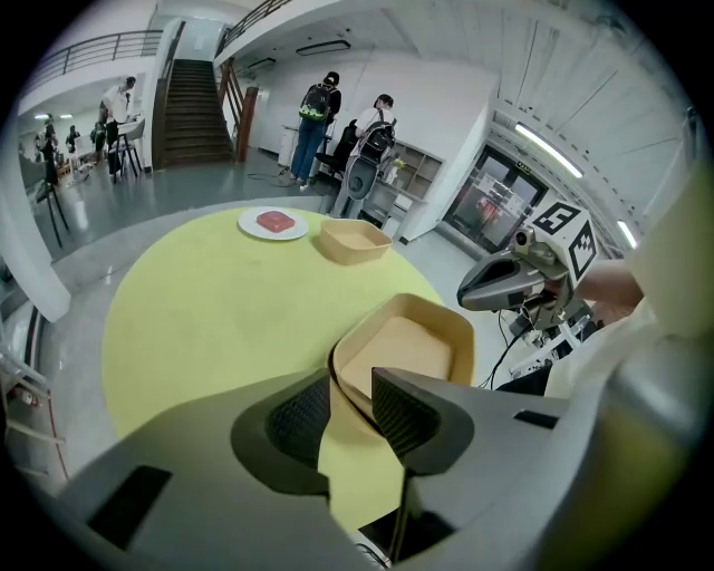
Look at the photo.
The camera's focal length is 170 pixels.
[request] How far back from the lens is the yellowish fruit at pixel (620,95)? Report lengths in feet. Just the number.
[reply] Not visible
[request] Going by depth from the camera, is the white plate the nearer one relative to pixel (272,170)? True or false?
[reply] True
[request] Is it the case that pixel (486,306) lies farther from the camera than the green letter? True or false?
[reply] No green letter in view
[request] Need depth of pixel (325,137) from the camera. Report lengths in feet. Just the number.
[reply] 6.5
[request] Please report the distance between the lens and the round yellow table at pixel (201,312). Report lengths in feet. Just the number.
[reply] 0.5
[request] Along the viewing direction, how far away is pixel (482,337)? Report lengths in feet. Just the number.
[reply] 5.4
